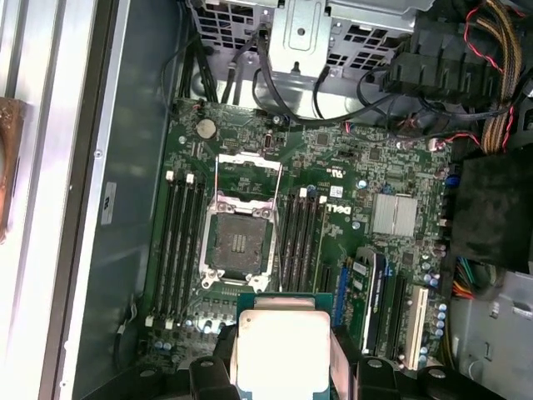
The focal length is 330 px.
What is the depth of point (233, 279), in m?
0.344
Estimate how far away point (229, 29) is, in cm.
31.5
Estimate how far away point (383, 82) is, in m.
0.301
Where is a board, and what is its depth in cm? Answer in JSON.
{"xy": [337, 172], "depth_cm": 35.1}
